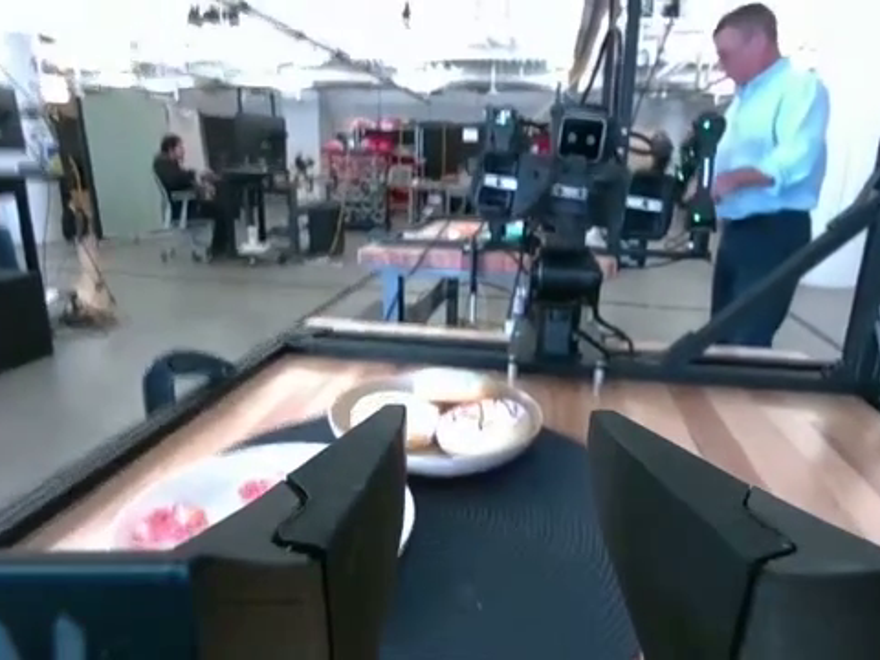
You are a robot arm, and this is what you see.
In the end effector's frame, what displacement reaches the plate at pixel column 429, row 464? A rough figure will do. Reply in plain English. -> The TCP reaches the plate at pixel column 429, row 464 after a tool-frame translation of 3 cm left, 20 cm down and 31 cm forward.
